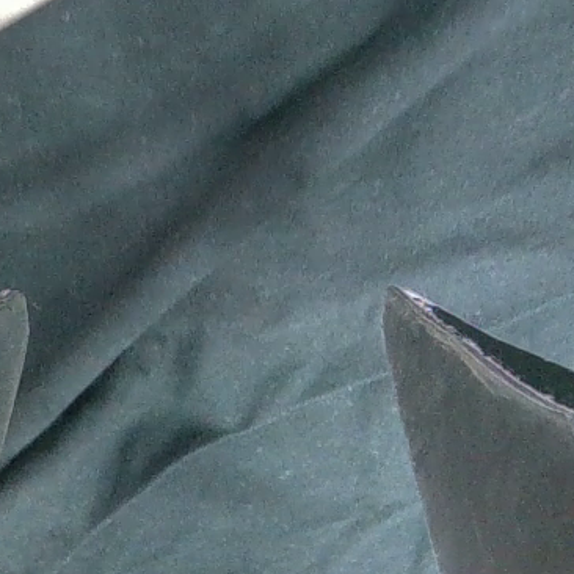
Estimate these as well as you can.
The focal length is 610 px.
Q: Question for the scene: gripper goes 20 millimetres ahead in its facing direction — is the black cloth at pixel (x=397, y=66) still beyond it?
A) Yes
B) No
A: A
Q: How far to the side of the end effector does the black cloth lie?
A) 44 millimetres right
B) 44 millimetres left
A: A
